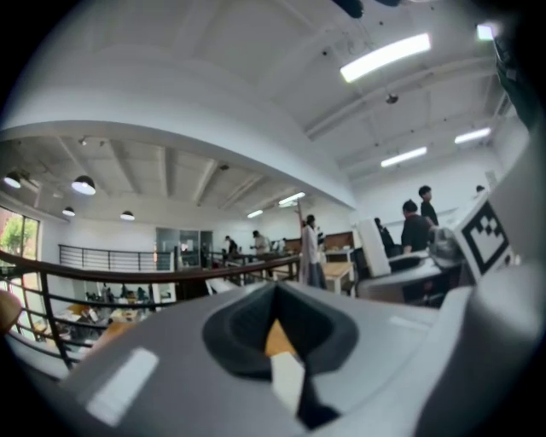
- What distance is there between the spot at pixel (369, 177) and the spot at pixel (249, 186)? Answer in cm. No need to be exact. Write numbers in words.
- four hundred twenty-seven centimetres
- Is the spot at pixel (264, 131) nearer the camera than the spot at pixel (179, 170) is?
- yes
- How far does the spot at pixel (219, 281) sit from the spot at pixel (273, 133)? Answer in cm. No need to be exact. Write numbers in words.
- three hundred eighty-nine centimetres
